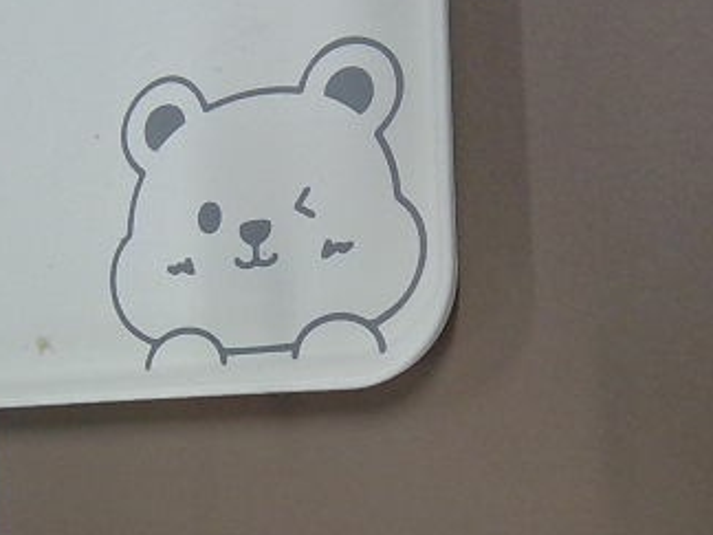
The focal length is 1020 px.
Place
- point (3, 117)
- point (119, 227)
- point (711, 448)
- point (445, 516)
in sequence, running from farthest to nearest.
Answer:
point (3, 117), point (119, 227), point (445, 516), point (711, 448)

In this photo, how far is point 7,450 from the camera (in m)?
0.37

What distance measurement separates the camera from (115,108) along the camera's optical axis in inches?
14.52

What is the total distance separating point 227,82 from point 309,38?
3.2 centimetres

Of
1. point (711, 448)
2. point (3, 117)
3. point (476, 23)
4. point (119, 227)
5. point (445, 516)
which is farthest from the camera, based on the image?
point (3, 117)

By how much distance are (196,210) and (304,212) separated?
0.04 meters

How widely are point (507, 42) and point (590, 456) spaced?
0.12 meters

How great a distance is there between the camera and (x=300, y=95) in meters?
0.34

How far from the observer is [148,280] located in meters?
0.35

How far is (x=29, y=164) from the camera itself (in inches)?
14.99

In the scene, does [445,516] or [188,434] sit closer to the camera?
[445,516]

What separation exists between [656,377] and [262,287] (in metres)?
0.13

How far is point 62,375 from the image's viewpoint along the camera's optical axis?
0.36 metres

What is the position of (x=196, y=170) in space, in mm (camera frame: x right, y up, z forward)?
(-55, 33, 350)

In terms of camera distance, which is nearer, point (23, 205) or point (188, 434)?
point (188, 434)

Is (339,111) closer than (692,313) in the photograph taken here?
No

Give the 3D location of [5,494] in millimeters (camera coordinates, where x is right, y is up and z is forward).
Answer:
(-129, -83, 364)

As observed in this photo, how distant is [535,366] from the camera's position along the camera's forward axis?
293 mm

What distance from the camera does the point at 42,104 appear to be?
383 millimetres

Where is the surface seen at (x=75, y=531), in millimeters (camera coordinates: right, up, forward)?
(-99, -93, 349)

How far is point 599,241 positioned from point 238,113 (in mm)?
129

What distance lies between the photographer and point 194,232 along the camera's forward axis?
1.137ft
